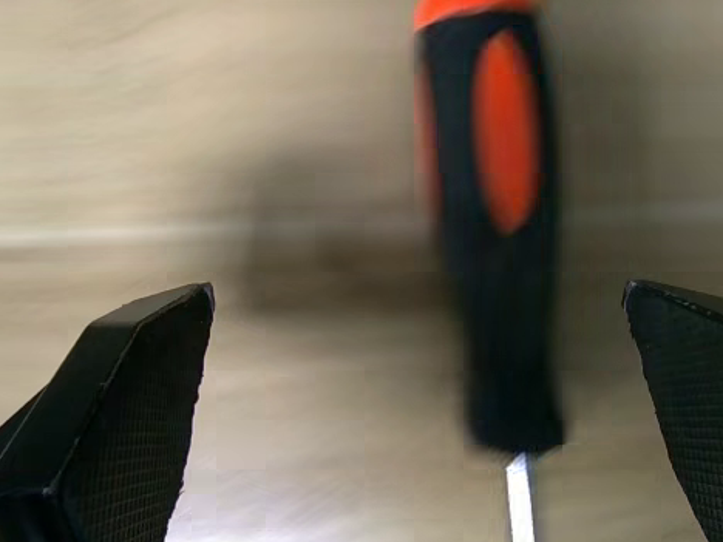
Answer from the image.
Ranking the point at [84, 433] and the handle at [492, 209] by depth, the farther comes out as the handle at [492, 209].
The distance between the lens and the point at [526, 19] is 11.1 centimeters.
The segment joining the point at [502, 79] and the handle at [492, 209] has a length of 2.4 centimeters.
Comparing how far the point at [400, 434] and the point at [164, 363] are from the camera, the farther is the point at [400, 434].
